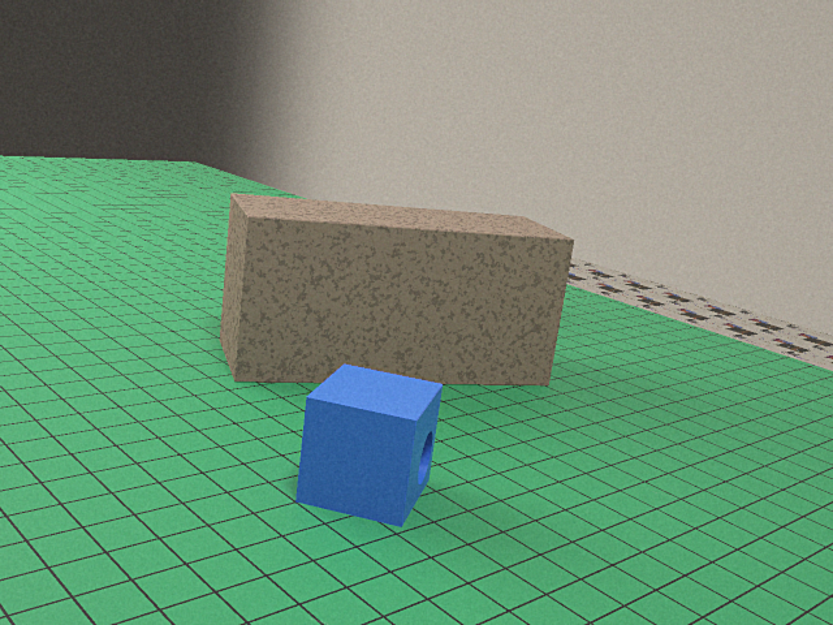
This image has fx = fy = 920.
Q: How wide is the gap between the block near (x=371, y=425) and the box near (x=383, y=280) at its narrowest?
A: roughly 12.5 cm
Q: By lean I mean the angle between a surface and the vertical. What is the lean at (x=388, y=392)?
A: roughly 90 degrees
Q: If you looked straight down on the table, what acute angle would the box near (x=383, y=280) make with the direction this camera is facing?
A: roughly 70 degrees
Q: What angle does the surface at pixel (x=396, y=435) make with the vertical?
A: roughly 0 degrees
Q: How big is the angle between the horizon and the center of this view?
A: roughly 15 degrees
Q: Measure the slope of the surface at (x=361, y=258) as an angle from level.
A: roughly 90 degrees
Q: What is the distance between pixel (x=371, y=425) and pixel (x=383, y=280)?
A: roughly 20.7 cm
